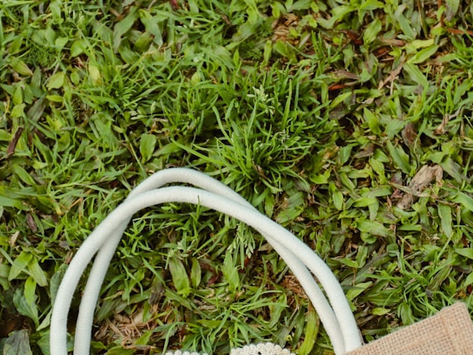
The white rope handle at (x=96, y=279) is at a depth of 65.1 cm.
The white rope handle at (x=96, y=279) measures 17.1 cm across.
